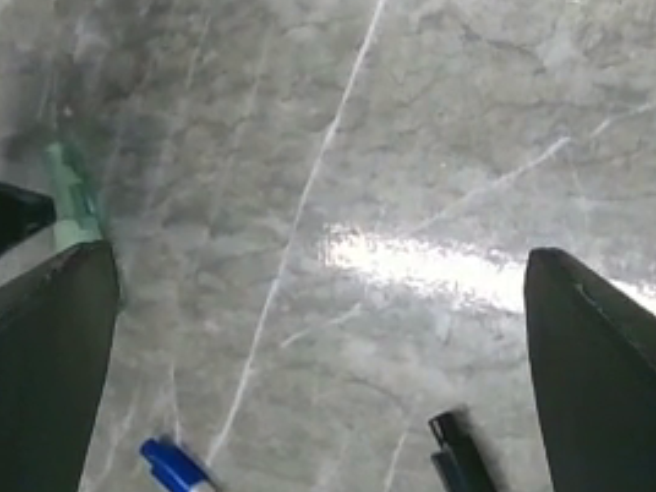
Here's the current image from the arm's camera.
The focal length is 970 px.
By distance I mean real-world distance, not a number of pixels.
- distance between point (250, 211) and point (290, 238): 22 mm
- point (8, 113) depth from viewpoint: 478 mm
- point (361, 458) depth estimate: 384 mm
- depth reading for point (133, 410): 461 mm
